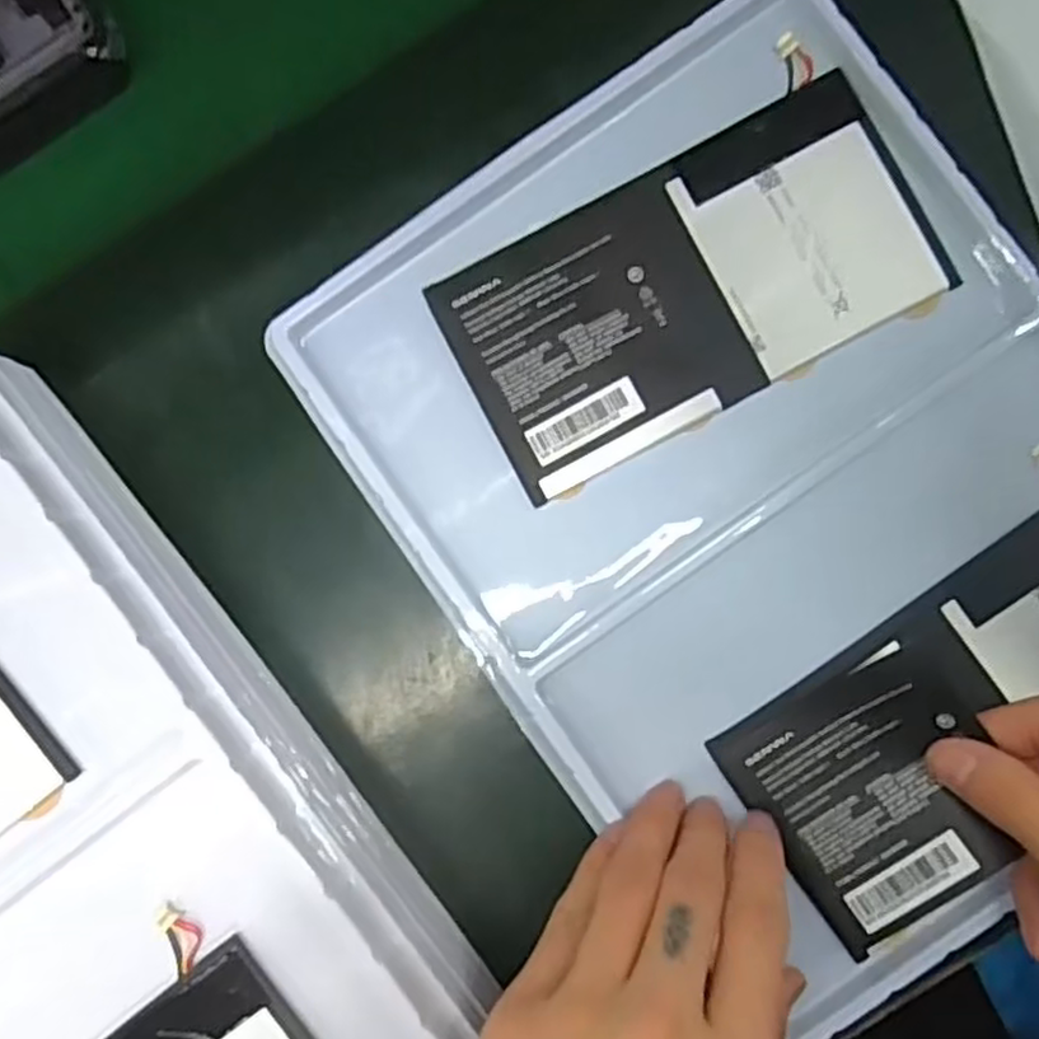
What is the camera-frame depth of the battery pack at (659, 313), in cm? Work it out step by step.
Opposite edges: (480, 406), (902, 176)
Real size across the line of sight ≈ 17.5 cm
Size in pixels = sqrt((902 - 480)^2 + (406 - 176)^2) = 481 px
Focal length ≈ 860 px
Distance = focal length * real size / size in pixels = 860 * 17.5 / 481 = 31.3 cm
